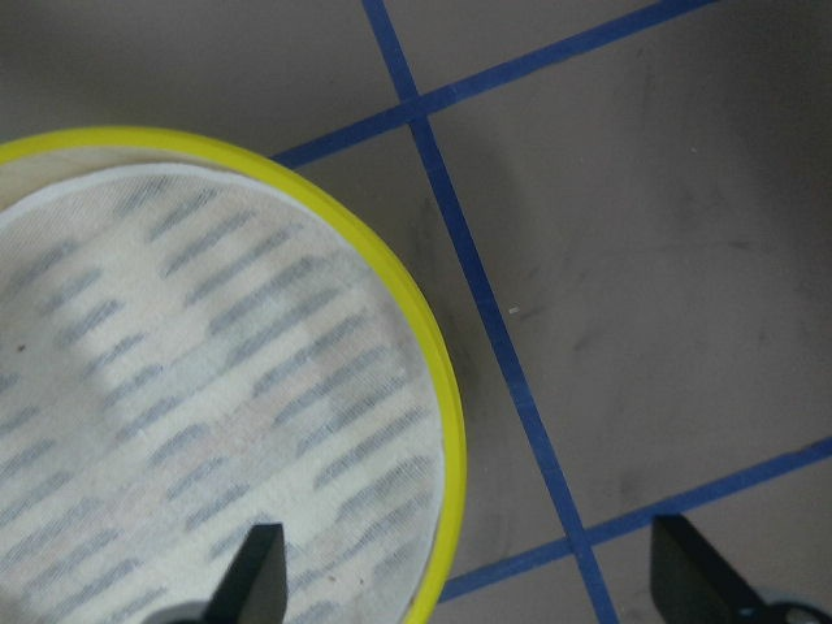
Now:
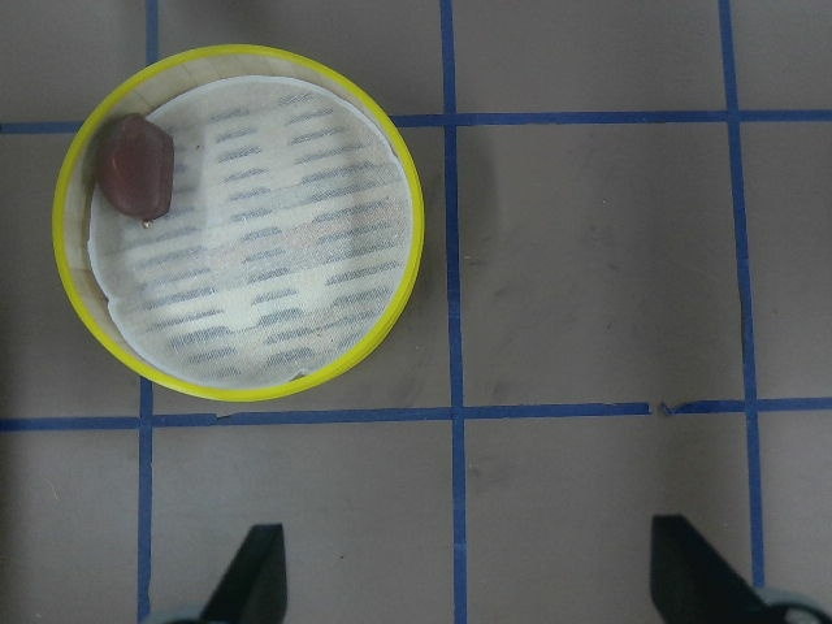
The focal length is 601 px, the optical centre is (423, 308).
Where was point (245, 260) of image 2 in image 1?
[167, 500]
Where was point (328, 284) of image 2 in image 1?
[318, 488]
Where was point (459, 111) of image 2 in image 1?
[423, 90]
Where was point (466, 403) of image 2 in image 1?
[585, 523]
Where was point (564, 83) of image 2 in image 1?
out of view
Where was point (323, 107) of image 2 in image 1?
[196, 193]
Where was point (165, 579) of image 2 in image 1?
out of view
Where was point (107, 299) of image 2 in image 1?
out of view
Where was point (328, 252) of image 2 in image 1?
[299, 437]
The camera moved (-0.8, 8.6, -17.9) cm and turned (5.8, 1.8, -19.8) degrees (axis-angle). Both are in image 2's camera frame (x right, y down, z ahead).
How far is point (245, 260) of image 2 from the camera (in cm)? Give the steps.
In image 1: (167, 500)
Lens distortion: small
With the camera's turn undone = (167, 500) rotated by (-5.8, -1.8, 19.8) degrees = (73, 464)
Parallax in y = 464 − 260 = 204 px
Pixels from centre = 464 − 308 = 156 px
Depth = (focal length × move down − pixels from centre × move ahead) / parallax = (601 × 8.6 − 156 × (-17.9)) / 204 = (5168.6 − (-2792.4)) / 204 = 7961 / 204 = 39.0 cm
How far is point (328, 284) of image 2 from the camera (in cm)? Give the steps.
In image 1: (318, 488)
Lens distortion: small
With the camera's turn undone = (318, 488) rotated by (-5.8, -1.8, 19.8) degrees = (227, 505)
Parallax in y = 505 − 284 = 221 px
Pixels from centre = 505 − 308 = 197 px
Depth = (focal length × move down − pixels from centre × move ahead) / parallax = (601 × 8.6 − 197 × (-17.9)) / 221 = (5168.6 − (-3526.3)) / 221 = 8694.9 / 221 = 39.3 cm
